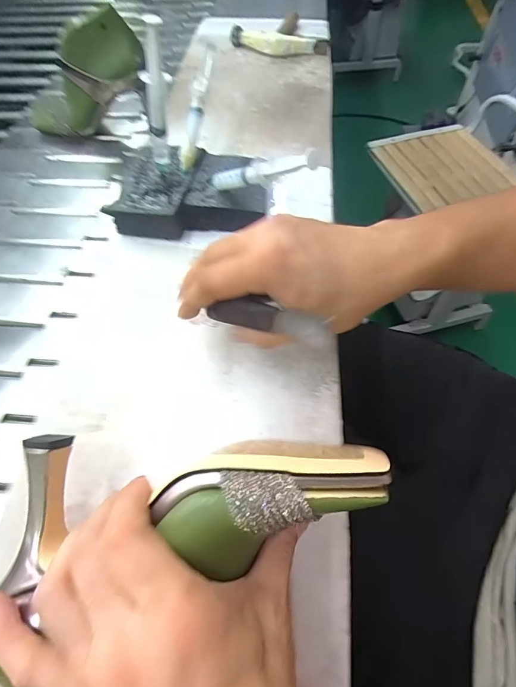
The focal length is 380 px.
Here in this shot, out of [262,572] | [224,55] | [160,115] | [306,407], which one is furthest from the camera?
[224,55]

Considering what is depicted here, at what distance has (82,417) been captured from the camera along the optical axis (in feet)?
1.013

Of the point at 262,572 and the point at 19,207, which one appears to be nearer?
the point at 262,572

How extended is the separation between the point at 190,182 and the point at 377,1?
2.207 metres

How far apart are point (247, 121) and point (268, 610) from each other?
575 mm

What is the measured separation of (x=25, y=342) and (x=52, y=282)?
89 millimetres

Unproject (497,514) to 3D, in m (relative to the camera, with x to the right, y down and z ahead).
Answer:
(0.222, 0.159, 0.345)

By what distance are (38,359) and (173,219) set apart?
21.0 cm

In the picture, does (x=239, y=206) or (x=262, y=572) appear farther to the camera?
(x=239, y=206)

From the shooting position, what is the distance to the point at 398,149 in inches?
38.05

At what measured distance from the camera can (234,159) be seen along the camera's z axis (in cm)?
44.6

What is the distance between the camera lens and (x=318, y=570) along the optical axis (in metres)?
0.252

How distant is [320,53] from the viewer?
0.658m

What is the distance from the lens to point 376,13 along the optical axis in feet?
6.299

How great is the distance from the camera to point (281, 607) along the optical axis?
18.7cm

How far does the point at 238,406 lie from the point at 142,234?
233mm

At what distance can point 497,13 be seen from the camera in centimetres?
147.1

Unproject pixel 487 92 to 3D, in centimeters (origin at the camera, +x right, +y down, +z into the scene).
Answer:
(80.4, -87.8, 132.2)

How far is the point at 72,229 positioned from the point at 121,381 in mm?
281

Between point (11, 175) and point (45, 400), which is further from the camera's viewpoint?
point (11, 175)

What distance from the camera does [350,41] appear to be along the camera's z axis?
6.541 ft

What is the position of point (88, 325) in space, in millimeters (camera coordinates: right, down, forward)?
(-191, -20, 424)

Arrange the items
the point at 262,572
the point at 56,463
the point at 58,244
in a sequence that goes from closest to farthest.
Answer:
1. the point at 262,572
2. the point at 56,463
3. the point at 58,244
